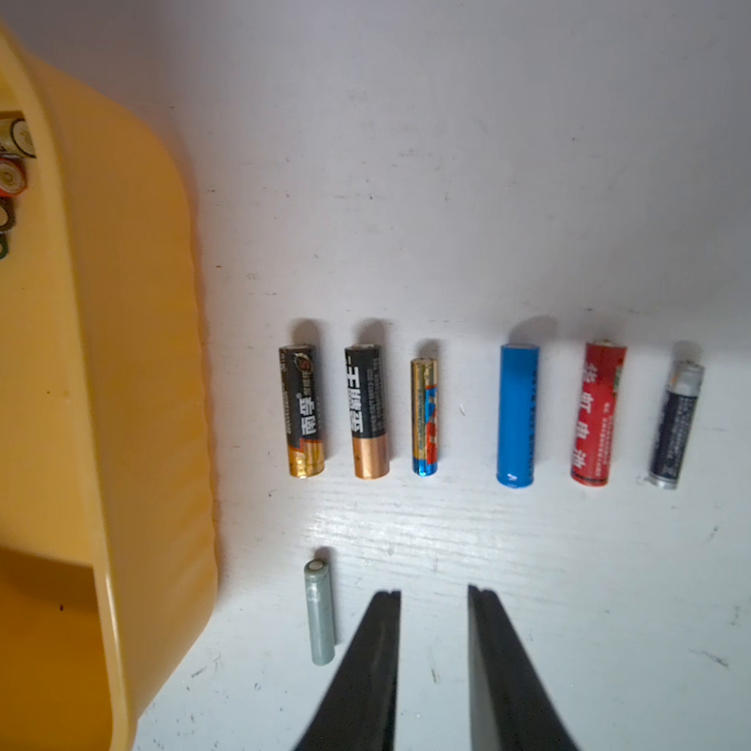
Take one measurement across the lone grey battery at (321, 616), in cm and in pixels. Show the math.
Physical size ~ 4.5 cm
Edges: (316, 556), (325, 664)
Size in pixels = sqrt((325 - 316)**2 + (664 - 556)**2) = 108 px
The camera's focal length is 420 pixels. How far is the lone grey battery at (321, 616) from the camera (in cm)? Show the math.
Distance = focal length * physical size / size in pixels = 420 * 4.5 / 108 = 17.5 cm
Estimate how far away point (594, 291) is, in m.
0.149
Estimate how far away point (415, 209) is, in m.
0.154
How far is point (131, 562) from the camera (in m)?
0.136
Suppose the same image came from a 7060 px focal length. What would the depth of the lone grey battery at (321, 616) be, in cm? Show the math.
Distance = focal length * physical size / size in pixels = 7060 * 4.5 / 108 = 294.2 cm
